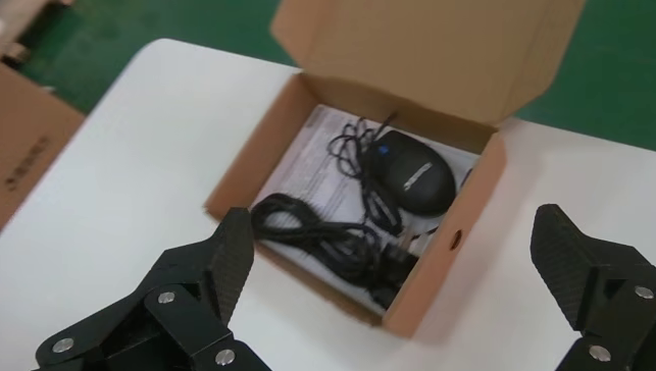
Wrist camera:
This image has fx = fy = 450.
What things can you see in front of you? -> I can see an open cardboard box holding a black mouse, coiled black cables and a printed sheet, on a white table, with part of another cardboard box at the left and a green floor behind.
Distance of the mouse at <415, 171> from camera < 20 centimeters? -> nope
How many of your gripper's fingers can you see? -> I can see two of my gripper's fingers.
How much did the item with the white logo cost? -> Can't tell from the photo.
